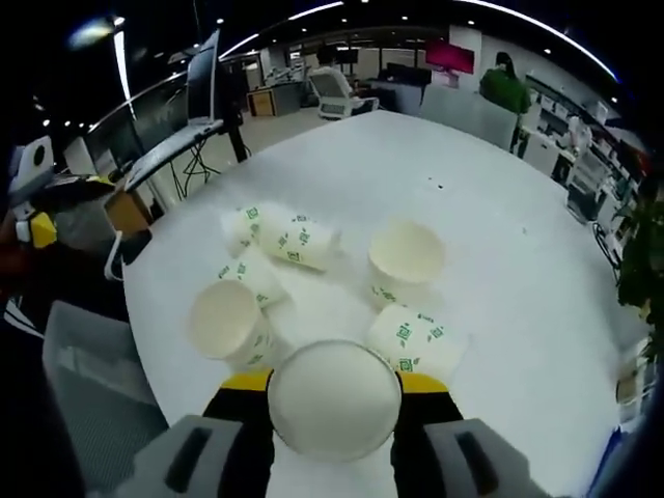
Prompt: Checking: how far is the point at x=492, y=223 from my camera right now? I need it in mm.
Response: 323

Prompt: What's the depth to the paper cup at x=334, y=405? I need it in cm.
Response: 7.2

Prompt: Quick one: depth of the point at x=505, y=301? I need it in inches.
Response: 9.0

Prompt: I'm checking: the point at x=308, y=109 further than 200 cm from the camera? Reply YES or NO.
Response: YES

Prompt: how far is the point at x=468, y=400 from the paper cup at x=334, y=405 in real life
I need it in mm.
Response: 191

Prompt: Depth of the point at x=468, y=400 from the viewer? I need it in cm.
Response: 16.4

